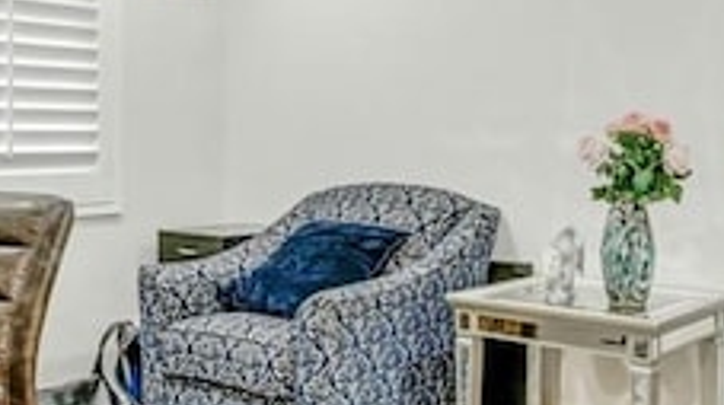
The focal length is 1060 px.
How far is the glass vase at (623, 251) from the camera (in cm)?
304.1
